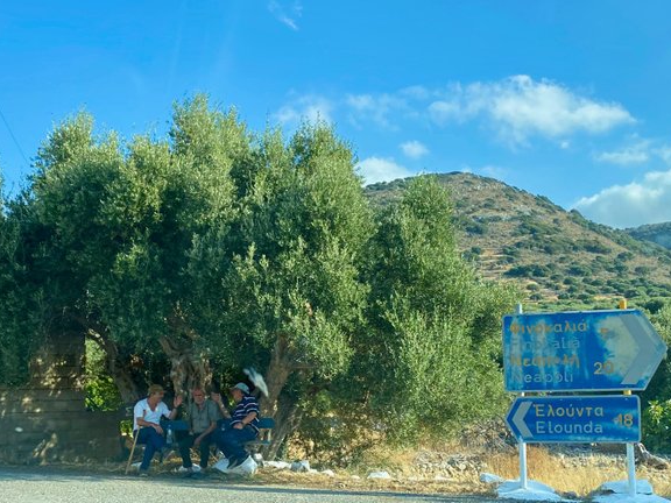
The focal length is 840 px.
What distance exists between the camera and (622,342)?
11589 millimetres

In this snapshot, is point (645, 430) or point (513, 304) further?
point (645, 430)

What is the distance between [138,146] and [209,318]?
363 centimetres

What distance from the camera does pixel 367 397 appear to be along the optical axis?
15.4m

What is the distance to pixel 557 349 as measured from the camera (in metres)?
12.0

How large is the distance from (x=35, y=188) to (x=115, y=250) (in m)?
2.70

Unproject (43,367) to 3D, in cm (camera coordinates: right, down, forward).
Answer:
(-657, 261, 1932)

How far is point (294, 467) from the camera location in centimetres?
1498

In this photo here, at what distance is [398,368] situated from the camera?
1422 centimetres

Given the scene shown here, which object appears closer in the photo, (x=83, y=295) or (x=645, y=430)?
(x=83, y=295)

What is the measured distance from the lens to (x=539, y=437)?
1197 centimetres

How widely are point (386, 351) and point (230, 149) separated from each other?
5287 millimetres

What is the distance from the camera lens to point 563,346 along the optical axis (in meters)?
12.0

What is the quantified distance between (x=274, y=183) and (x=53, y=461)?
7797 mm

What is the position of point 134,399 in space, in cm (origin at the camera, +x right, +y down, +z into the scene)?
(-454, 336, 1928)

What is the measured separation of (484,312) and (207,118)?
699 centimetres

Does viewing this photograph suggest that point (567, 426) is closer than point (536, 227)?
Yes

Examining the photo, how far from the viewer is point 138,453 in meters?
18.4

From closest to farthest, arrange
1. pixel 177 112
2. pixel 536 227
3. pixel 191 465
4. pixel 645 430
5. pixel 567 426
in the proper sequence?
pixel 567 426
pixel 191 465
pixel 177 112
pixel 645 430
pixel 536 227

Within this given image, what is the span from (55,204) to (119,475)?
5071 millimetres

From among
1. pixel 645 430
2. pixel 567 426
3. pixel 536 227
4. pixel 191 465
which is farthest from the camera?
pixel 536 227

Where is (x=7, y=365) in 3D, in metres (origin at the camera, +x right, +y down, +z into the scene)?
(-6.28, 2.18, 16.44)

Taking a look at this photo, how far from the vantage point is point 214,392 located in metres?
16.7
